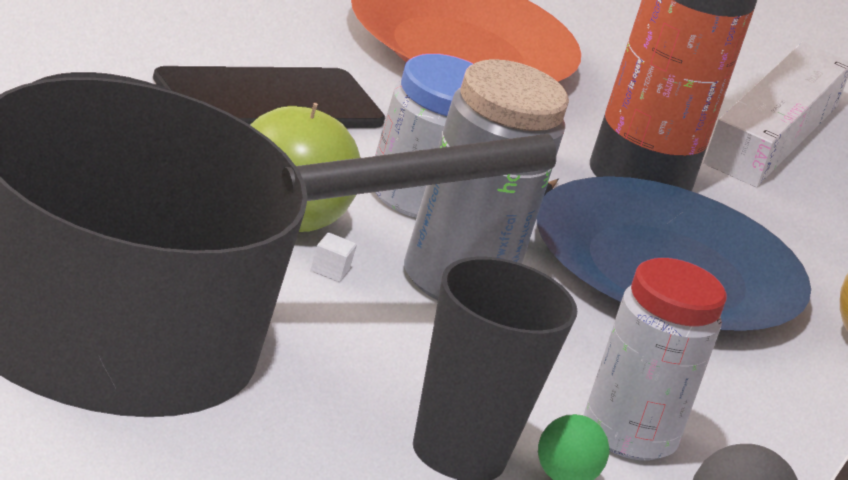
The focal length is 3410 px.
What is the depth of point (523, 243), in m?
2.180
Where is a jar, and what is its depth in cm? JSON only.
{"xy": [487, 201], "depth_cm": 214.7}
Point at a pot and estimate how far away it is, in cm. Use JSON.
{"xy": [170, 194], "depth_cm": 211.8}
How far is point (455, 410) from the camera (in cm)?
198.7
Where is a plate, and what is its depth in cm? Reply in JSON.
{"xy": [473, 31], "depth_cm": 255.0}
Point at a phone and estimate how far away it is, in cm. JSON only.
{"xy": [275, 91], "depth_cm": 236.9}
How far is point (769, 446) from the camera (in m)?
2.141
